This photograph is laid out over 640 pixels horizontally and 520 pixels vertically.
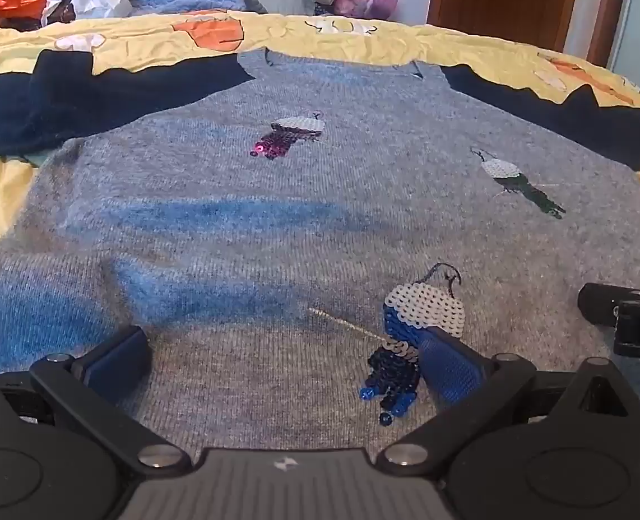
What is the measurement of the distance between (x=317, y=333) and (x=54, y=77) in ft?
0.90

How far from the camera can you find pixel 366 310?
0.16 m

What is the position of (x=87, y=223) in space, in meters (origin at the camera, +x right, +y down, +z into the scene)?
(-0.108, -0.016, 0.173)

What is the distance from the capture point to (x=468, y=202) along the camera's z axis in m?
0.23

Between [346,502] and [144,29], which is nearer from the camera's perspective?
[346,502]

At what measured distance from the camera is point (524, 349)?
0.15 metres

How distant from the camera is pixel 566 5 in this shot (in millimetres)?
1823

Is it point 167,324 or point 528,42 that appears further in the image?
point 528,42

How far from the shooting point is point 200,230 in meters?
0.18

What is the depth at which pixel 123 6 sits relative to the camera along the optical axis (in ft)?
2.02

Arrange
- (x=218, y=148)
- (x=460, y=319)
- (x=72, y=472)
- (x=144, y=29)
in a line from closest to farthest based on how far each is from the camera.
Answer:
(x=72, y=472)
(x=460, y=319)
(x=218, y=148)
(x=144, y=29)

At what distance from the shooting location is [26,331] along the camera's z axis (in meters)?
0.12

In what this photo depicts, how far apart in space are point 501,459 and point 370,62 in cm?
42.0

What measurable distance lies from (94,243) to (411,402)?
144 mm

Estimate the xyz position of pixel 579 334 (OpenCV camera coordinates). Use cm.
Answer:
(11.7, 3.5, 16.1)

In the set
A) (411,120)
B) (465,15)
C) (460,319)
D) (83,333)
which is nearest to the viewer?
(83,333)

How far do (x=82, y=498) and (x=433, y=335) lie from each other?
112 millimetres

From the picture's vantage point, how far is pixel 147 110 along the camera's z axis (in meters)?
0.27

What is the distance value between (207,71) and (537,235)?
0.973 feet

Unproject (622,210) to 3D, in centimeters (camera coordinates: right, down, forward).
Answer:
(22.3, -3.1, 24.7)

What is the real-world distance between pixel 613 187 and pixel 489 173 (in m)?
0.13

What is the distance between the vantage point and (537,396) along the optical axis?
0.08m

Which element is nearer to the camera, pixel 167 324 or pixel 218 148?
pixel 167 324
